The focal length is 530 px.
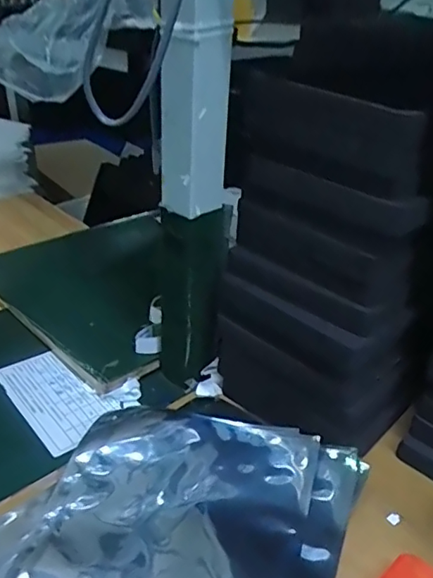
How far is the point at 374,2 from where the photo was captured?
1239 millimetres

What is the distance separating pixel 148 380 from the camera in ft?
1.917

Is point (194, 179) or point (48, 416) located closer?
point (194, 179)

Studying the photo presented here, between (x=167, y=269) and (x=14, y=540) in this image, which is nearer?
(x=14, y=540)

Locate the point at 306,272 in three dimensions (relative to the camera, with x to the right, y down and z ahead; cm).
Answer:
(7.7, -1.4, 45.2)

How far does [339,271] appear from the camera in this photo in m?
0.431

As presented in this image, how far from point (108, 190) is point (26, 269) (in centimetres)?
40.4

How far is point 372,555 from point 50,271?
0.641 m

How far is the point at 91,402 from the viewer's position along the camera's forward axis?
1.832 feet

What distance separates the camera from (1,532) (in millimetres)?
391

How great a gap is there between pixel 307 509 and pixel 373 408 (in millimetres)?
115

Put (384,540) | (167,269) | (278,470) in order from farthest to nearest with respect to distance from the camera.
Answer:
(167,269) → (278,470) → (384,540)

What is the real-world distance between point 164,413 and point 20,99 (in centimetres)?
72.0

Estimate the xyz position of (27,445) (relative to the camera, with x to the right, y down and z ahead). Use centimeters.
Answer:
(-25.4, 21.0, 71.7)

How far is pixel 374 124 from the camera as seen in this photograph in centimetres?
36.5

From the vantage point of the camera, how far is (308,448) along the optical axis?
17.91 inches

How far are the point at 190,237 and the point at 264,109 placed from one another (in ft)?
0.400

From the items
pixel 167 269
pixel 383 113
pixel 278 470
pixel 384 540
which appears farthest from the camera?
pixel 167 269

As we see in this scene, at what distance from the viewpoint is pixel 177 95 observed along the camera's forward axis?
416 mm

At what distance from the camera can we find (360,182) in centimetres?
39.5

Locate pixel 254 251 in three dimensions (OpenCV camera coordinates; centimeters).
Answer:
(3.5, -3.3, 48.4)

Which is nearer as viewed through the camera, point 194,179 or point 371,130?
point 371,130

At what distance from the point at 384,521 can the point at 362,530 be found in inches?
0.92
